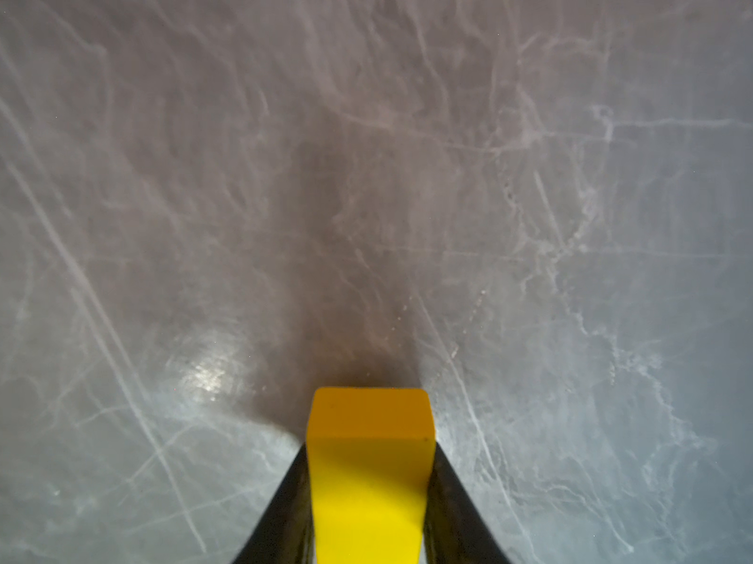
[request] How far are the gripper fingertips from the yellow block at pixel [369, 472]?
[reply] 0.014 metres
